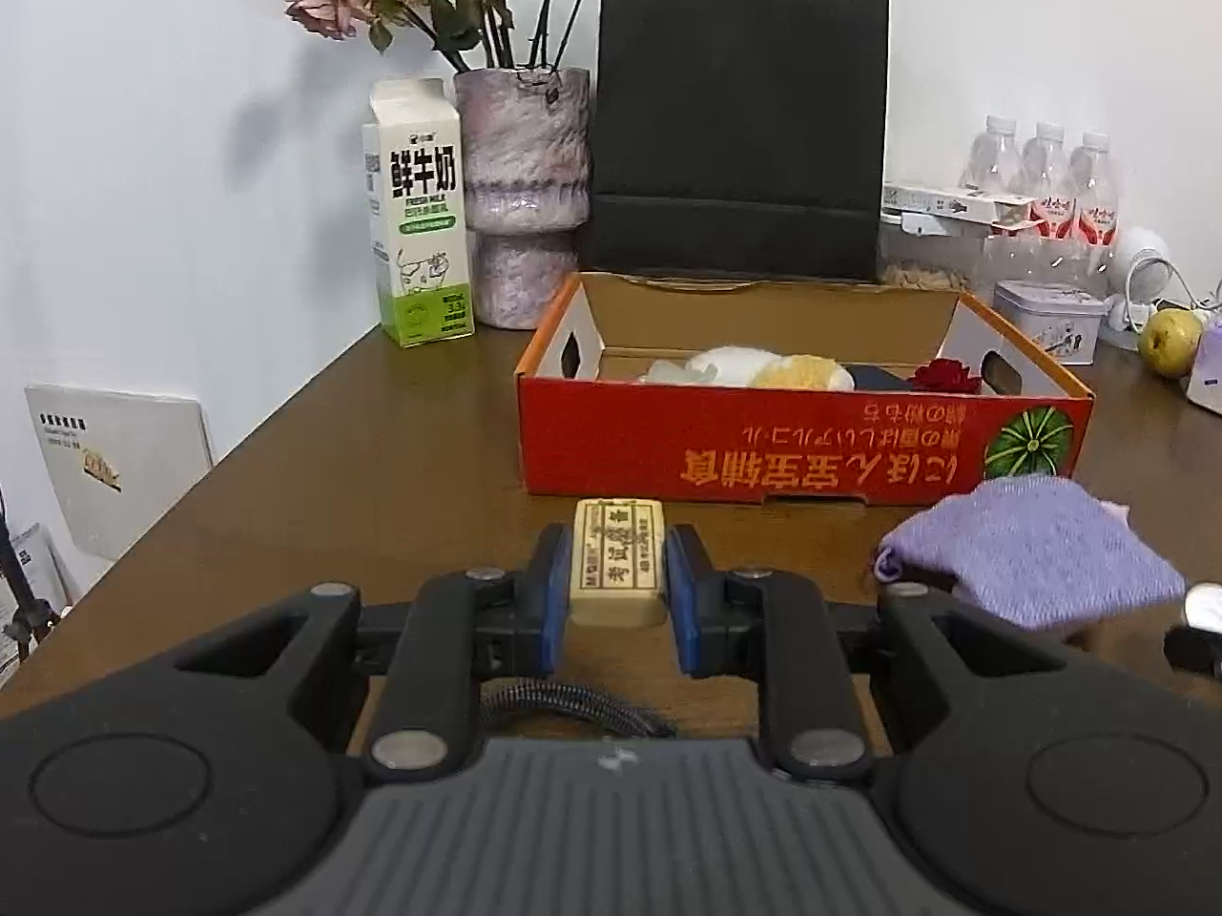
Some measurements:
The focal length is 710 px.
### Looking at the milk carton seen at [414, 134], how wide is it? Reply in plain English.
I'd estimate 8.1 cm.

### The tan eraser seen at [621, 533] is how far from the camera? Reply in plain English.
The depth is 15.3 cm.

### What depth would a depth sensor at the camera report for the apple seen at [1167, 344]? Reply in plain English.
About 54.7 cm from the camera.

